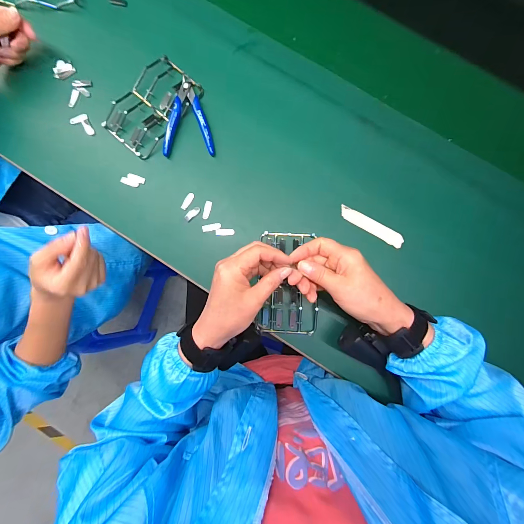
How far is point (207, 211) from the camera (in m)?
0.427
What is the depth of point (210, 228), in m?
0.423
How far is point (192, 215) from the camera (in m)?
0.425
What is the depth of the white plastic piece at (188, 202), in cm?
43.0
